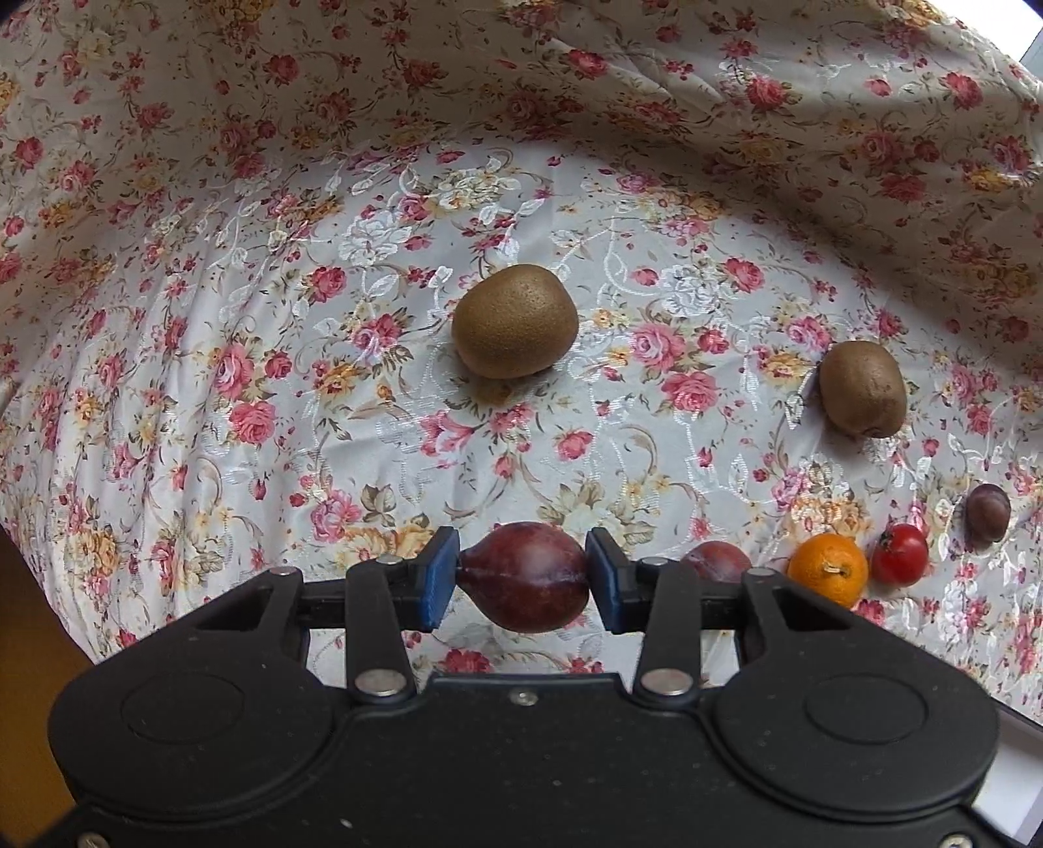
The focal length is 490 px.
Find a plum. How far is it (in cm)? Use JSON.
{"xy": [523, 575], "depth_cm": 12.5}
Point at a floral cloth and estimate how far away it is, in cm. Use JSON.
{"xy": [255, 204], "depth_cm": 28.6}
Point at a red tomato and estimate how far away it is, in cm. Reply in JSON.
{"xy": [899, 554], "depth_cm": 19.1}
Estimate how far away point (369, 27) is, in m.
0.24
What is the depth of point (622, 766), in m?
0.04
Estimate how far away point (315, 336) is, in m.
0.25
